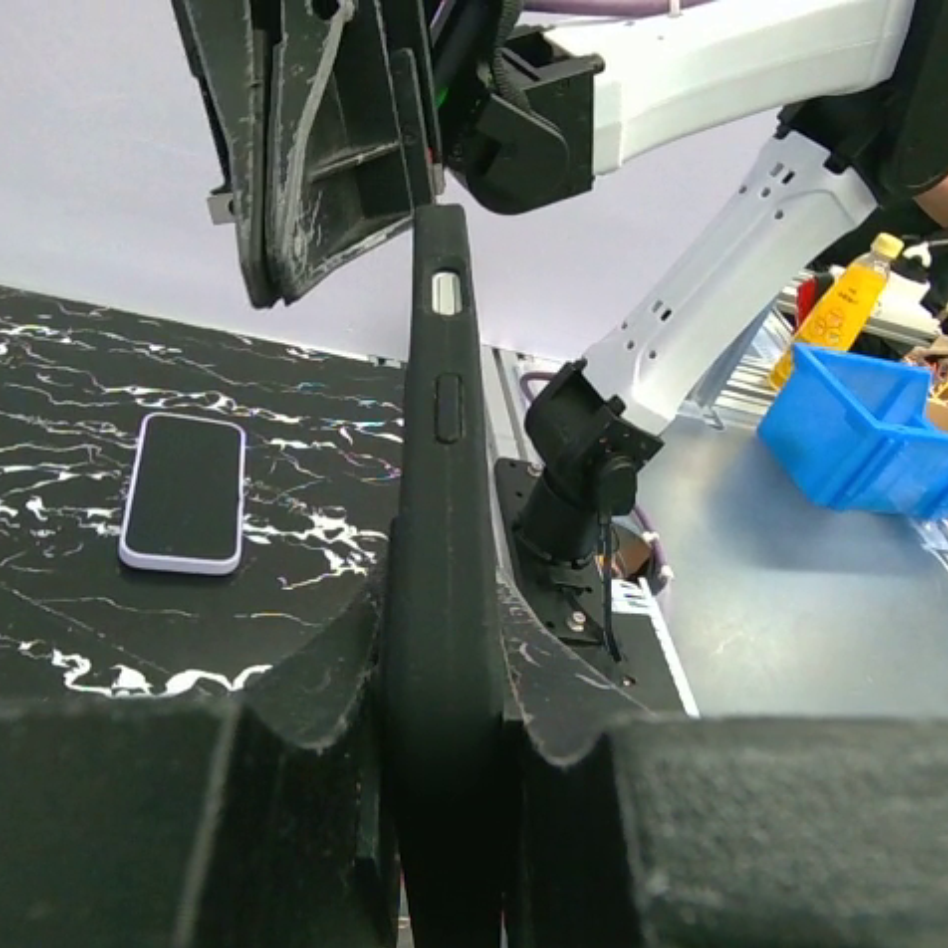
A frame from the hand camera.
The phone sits 540 millimeters from the camera.
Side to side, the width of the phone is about 76 millimeters.
